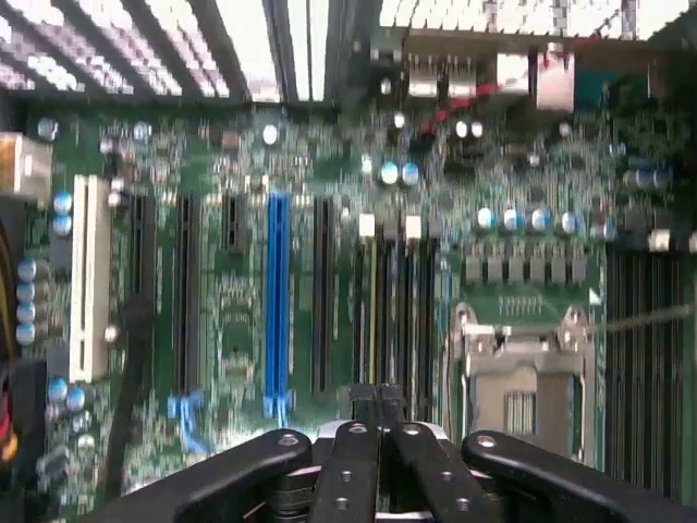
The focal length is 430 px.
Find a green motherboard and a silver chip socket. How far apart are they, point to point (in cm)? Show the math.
Green motherboard: pixel (326, 274), depth ~ 19.8 cm
Silver chip socket: pixel (522, 380), depth ~ 20.4 cm
Offset in the image plane ~ 10.7 cm
Depth offset = 20.4 - 19.8 = 0.6 cm
Distance = sqrt(offset in the image plane**2 + depth offset**2) = sqrt(10.7**2 + 0.6**2) = 10.7 cm
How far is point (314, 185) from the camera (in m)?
0.202
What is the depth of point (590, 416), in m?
0.207
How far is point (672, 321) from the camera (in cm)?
21.0
